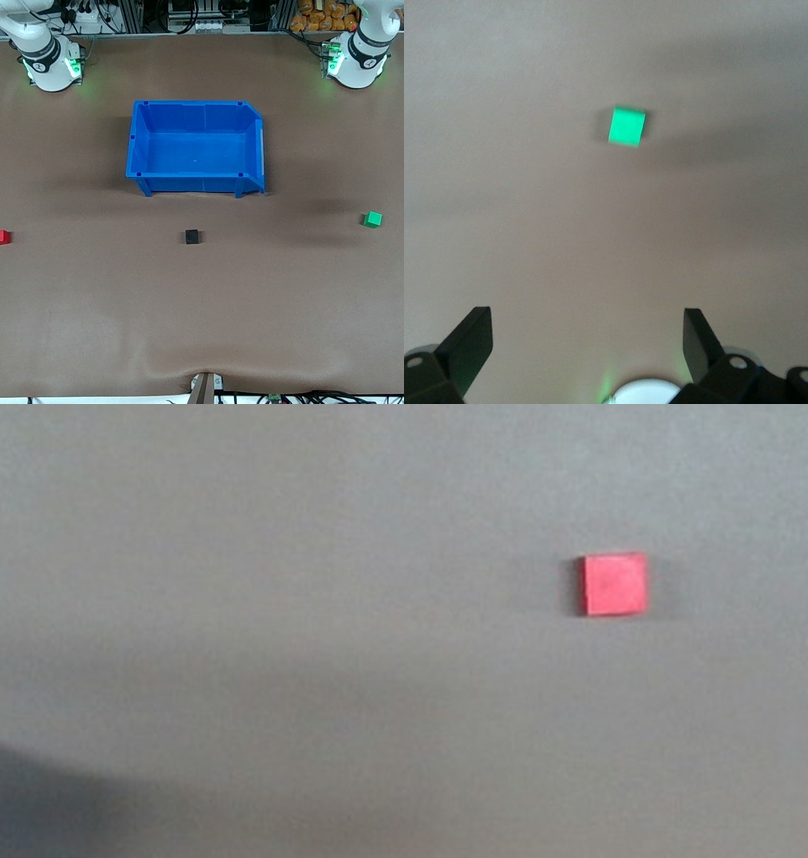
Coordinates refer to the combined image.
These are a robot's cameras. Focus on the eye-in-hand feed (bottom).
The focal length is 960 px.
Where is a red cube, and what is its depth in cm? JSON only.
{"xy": [613, 587], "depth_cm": 56.8}
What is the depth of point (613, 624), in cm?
59.5
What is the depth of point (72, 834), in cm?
63.6
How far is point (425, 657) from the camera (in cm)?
60.3
